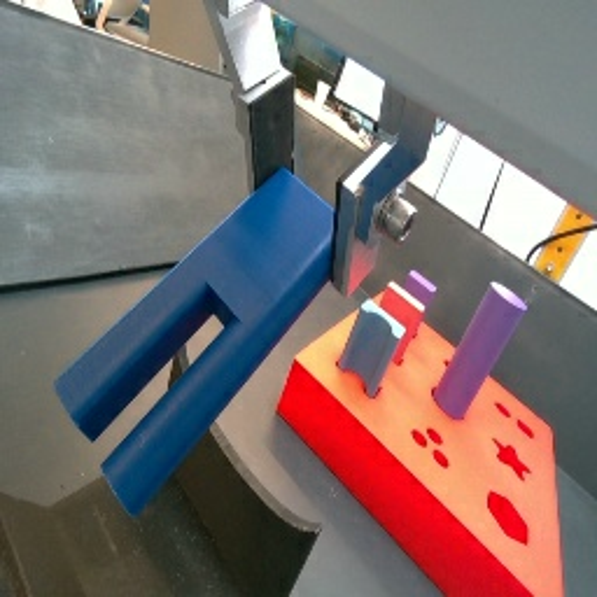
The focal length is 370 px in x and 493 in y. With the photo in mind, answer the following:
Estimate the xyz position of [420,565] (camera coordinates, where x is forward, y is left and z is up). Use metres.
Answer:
(0.282, -0.101, -0.157)

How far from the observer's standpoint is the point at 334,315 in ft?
1.671

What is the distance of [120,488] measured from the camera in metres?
0.097

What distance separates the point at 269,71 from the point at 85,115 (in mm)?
336

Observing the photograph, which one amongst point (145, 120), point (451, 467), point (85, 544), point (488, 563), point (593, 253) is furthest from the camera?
point (593, 253)

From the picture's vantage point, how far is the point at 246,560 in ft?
0.700

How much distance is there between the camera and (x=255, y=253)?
0.422 feet

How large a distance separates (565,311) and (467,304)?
11.6cm

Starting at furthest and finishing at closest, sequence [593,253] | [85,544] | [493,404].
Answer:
[593,253]
[493,404]
[85,544]

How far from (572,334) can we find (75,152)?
1.989 feet

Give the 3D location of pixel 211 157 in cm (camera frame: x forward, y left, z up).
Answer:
(50.3, 11.2, 14.7)

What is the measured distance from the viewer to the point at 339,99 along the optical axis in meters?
2.331

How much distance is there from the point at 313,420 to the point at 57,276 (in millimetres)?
255

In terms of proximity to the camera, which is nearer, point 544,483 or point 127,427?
point 127,427

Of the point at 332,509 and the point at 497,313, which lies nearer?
the point at 332,509

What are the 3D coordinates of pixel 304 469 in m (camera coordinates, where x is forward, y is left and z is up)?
(0.306, -0.011, -0.108)

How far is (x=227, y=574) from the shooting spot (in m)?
0.219

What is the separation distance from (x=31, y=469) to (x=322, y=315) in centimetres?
34.6

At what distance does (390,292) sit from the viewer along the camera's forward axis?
369mm

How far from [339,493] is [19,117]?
0.383 metres

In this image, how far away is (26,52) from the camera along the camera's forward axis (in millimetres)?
347

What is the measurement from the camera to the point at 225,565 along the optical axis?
0.726 ft

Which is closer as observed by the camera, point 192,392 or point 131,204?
point 192,392
